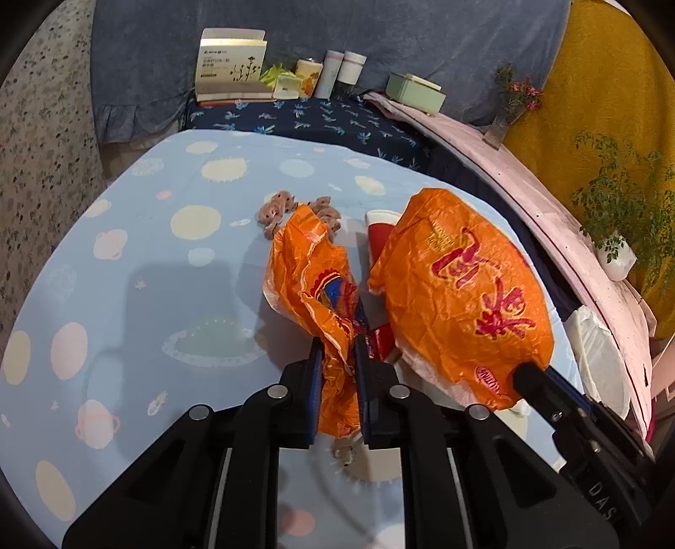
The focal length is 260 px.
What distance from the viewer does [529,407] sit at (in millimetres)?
183

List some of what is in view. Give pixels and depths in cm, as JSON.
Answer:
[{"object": "orange plastic bag", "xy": [459, 291], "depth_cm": 12.3}, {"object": "pink scrunchie", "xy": [278, 207], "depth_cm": 23.3}, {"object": "blue dotted tablecloth", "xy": [139, 262], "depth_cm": 17.5}]

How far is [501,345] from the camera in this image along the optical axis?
0.365 feet

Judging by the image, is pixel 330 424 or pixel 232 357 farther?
pixel 232 357

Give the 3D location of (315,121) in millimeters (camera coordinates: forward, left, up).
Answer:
(561, 57, 376)

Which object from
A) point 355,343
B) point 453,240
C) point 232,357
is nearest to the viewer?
point 355,343

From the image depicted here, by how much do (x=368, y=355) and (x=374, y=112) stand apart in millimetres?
961

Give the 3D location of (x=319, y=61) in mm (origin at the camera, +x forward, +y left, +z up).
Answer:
(658, 62, 720)

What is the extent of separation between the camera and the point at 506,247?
0.123m

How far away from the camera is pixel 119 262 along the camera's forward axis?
0.169 m

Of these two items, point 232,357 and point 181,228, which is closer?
point 232,357

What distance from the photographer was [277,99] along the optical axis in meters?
0.625

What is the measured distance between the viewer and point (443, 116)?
35.85 inches

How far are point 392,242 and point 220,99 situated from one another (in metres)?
0.643

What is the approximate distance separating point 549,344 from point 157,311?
257mm

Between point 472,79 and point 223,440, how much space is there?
4.451ft

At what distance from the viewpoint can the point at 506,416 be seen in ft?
0.567

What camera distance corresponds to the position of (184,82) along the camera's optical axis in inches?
19.84
